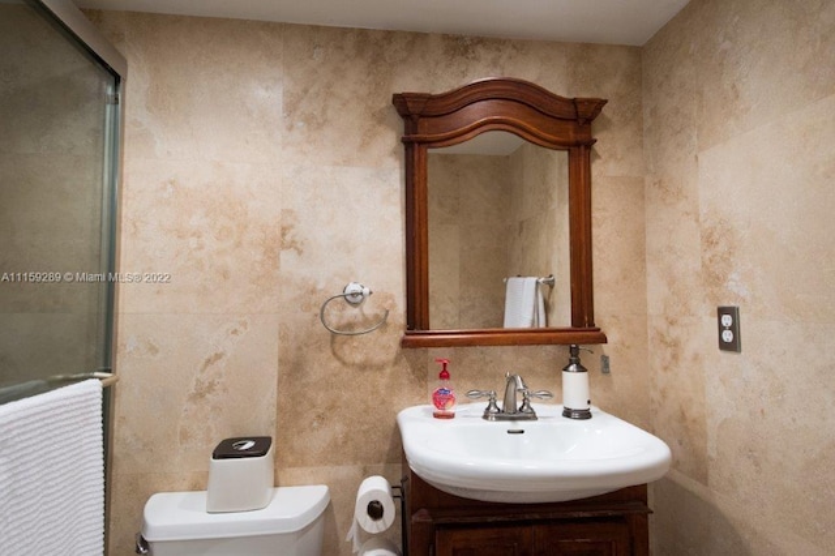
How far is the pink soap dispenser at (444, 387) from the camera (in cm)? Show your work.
Edge pixels: (443, 358), (443, 419)
Real size ≈ 19.1 cm
Size in the image = 419 − 358 = 61 px
Focal length ≈ 430 px
Depth = focal length × real size / size in the image = 430 × 19.1 / 61 = 134.6 cm
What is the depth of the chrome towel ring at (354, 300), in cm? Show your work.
Edge pixels: (319, 310), (389, 311)
Real size ≈ 23.4 cm
Size in the image = √((389 − 319)² + (311 − 310)²) = 70 px
Depth = focal length × real size / size in the image = 430 × 23.4 / 70 = 143.7 cm
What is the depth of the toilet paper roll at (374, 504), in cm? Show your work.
Edge pixels: (374, 475), (374, 534)
Real size ≈ 16.9 cm
Size in the image = 534 − 475 = 59 px
Depth = focal length × real size / size in the image = 430 × 16.9 / 59 = 123.2 cm
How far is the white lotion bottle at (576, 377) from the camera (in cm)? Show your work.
Edge pixels: (575, 344), (577, 419)
Real size ≈ 23.9 cm
Size in the image = √((577 − 575)² + (419 − 344)²) = 75 px
Depth = focal length × real size / size in the image = 430 × 23.9 / 75 = 137.0 cm
